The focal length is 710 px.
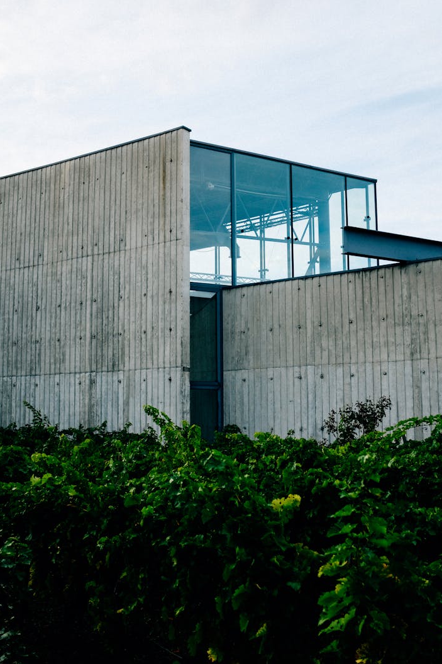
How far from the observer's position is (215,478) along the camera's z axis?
11.7ft

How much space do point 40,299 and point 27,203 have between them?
249 cm

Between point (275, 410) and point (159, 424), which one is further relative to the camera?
point (275, 410)

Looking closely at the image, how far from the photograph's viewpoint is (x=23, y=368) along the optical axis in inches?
642

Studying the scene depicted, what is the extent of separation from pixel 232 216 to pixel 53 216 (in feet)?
13.9

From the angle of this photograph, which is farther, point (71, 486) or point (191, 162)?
point (191, 162)

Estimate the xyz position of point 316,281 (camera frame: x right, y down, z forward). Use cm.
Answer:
(184, -98, 1353)

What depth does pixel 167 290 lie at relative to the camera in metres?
14.0

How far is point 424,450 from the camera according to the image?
4.93m

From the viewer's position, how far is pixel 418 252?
505 inches

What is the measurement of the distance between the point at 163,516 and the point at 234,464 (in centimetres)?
43

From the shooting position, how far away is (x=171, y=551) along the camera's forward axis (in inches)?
132

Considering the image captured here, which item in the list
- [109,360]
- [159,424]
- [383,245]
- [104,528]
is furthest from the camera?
[109,360]

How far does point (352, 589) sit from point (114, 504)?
1.76 meters

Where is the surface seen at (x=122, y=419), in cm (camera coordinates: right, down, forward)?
(-201, 178, 1438)

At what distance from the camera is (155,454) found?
5013mm

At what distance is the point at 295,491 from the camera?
3.75 m

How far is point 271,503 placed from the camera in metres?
3.51

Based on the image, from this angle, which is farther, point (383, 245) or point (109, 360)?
point (109, 360)

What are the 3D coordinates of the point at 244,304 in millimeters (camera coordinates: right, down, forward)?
(480, -558, 14547)

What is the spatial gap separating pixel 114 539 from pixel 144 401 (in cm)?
1034

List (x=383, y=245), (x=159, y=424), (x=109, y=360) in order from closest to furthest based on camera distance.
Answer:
1. (x=159, y=424)
2. (x=383, y=245)
3. (x=109, y=360)

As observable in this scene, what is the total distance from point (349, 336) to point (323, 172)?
19.1 ft
